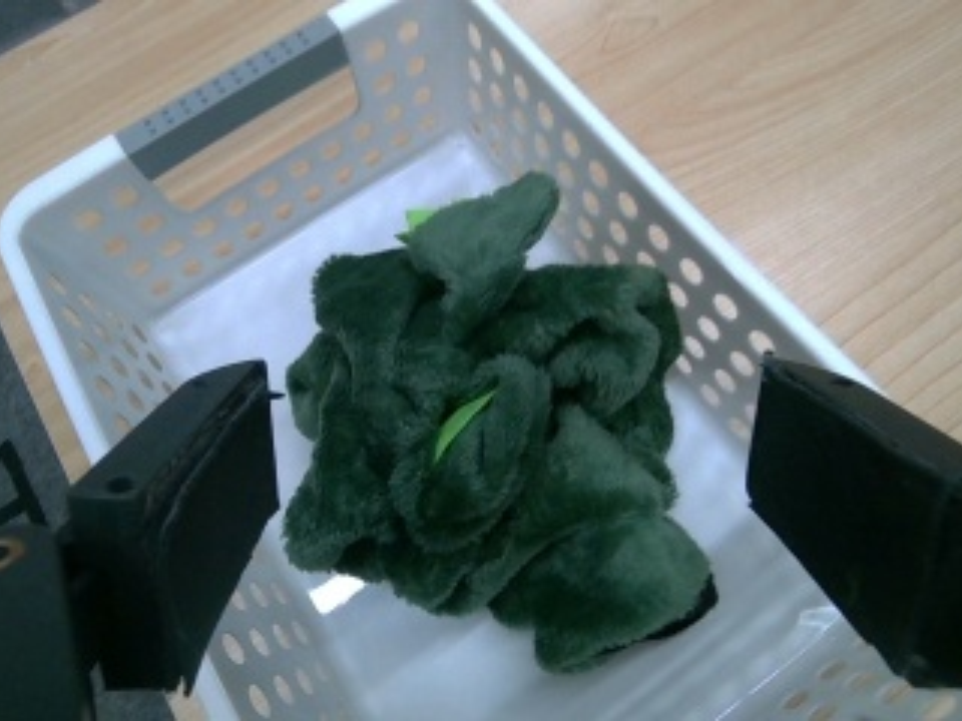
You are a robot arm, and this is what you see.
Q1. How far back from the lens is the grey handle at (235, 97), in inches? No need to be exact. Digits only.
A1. 8

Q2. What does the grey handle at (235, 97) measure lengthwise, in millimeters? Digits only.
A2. 77

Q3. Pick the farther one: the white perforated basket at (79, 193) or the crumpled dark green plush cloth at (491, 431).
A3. white perforated basket

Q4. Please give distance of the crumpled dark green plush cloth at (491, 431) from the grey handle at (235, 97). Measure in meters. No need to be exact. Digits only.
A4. 0.14

